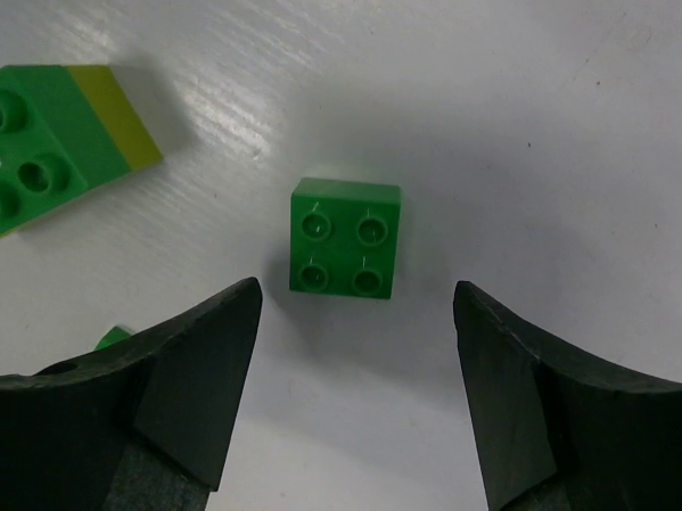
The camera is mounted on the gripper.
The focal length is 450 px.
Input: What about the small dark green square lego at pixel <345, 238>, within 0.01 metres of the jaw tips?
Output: No.
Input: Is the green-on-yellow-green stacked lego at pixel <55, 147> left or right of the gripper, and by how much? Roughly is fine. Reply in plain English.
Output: Relative to the jaws, the side-to-side position of the green-on-yellow-green stacked lego at pixel <55, 147> is 7 centimetres to the left.
